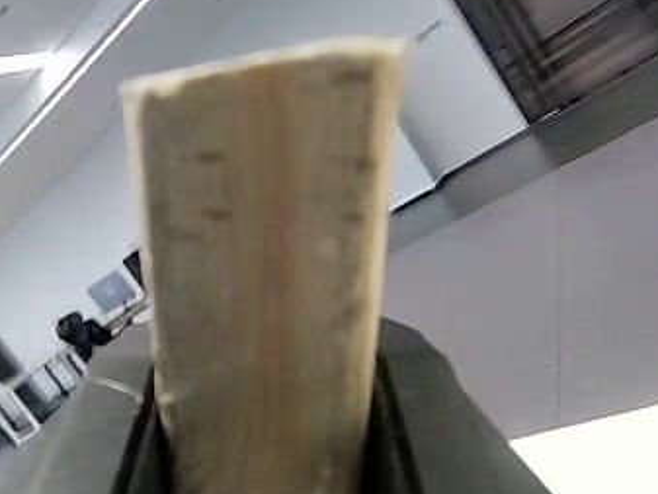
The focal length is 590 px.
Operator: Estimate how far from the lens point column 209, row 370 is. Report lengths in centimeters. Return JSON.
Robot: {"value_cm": 6.2}
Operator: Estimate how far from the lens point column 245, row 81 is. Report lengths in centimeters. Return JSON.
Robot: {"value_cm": 5.6}
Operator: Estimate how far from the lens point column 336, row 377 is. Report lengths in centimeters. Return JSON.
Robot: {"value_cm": 6.4}
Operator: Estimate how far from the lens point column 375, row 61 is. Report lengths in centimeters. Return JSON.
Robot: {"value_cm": 5.6}
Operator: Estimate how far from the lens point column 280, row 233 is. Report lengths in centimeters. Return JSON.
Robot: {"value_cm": 6.0}
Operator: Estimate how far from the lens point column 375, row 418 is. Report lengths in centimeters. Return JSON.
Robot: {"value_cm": 6.9}
